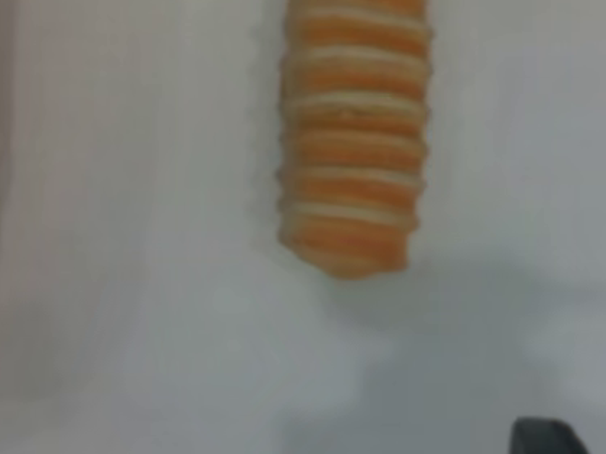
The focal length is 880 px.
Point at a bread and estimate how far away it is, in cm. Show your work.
Position in the image: (357, 33)
Edges: (284, 100), (425, 106)
Size in the image = √((425 − 284)² + (106 − 100)²) = 141 px
Real size ≈ 5.9 cm
Distance from the camera = focal length × real size ÷ size in the image = 880 × 5.9 ÷ 141 = 36.8 cm
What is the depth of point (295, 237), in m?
0.357
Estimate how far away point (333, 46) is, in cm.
35.6
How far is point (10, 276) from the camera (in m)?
0.381
